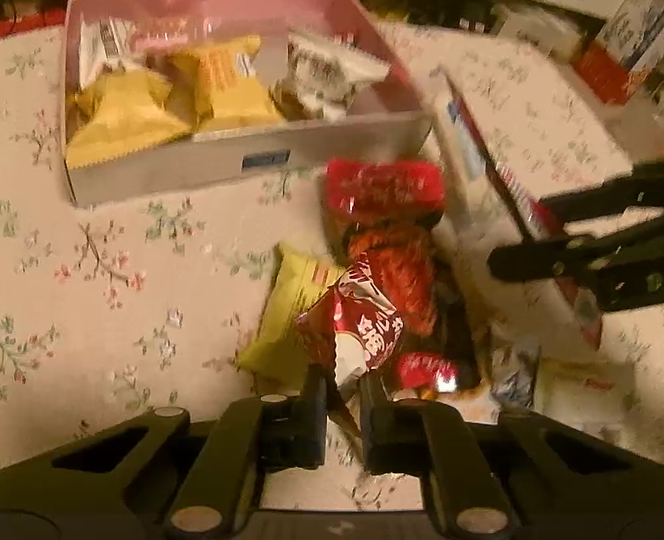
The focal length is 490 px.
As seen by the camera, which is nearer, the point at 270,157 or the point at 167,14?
the point at 270,157

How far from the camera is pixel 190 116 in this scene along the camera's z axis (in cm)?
32.0

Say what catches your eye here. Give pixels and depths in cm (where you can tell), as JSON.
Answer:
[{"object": "small red snack packet", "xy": [358, 327], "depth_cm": 14.9}, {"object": "yellow-green packet", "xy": [284, 317]}, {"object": "pink box", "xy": [225, 12], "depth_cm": 38.7}]

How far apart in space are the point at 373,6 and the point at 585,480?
1137 mm

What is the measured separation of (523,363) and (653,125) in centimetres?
104.5

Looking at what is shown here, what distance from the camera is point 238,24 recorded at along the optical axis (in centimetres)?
39.6

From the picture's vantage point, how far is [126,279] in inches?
10.03

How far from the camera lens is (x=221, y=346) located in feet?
0.827

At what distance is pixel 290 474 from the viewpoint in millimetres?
227

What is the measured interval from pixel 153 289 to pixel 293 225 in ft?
0.316

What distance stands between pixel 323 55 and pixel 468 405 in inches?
9.40

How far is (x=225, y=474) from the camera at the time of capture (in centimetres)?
7.0

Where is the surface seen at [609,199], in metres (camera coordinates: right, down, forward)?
(0.149, -0.038, 0.229)

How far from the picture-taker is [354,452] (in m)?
0.242

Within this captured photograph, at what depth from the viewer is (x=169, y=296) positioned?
0.258 meters

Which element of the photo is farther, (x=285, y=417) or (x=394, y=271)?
(x=394, y=271)

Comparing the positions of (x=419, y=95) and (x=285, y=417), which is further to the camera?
(x=419, y=95)

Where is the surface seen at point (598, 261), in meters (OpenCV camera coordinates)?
(0.098, -0.003, 0.159)
